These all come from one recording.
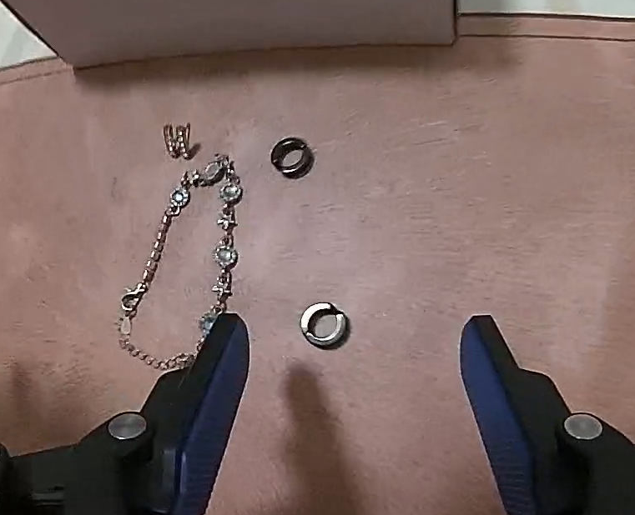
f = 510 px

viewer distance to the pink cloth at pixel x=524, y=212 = 147 mm.
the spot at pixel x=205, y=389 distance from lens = 94 mm.
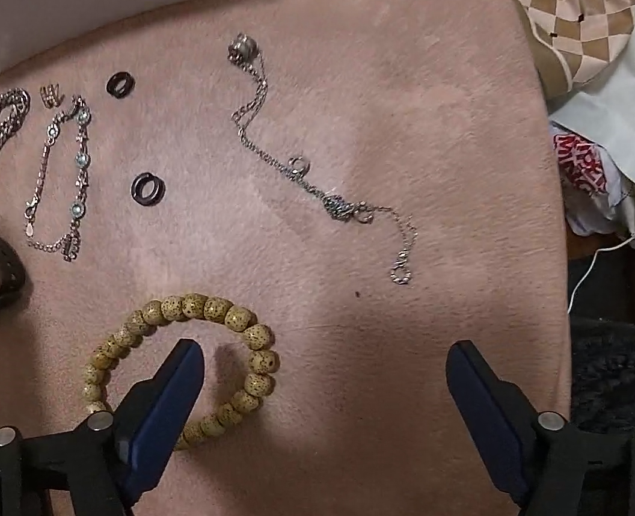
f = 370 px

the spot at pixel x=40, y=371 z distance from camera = 133 mm.
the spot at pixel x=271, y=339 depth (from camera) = 134 mm.
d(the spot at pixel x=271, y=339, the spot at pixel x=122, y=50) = 155 mm.
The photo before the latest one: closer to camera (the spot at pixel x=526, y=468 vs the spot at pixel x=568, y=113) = The spot at pixel x=526, y=468.
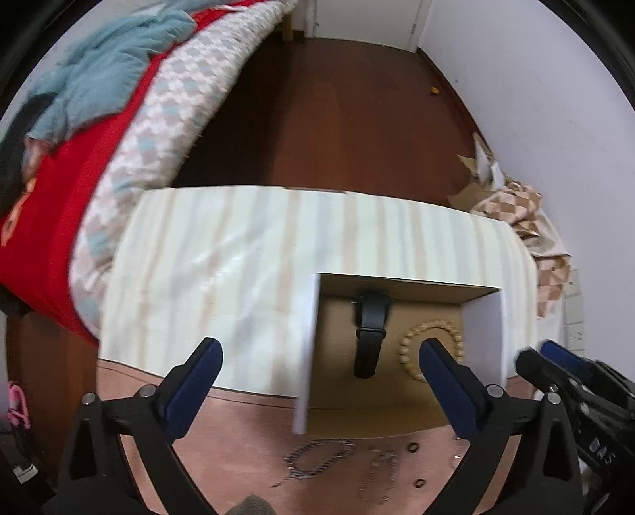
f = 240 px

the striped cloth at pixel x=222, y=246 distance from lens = 246 mm.
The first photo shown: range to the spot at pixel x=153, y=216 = 179 mm.
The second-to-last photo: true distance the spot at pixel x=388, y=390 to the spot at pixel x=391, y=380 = 4 mm.
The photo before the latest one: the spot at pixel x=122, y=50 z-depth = 145 mm.
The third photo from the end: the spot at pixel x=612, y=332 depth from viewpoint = 131 mm.
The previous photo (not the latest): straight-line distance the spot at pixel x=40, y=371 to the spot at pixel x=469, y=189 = 208 mm.
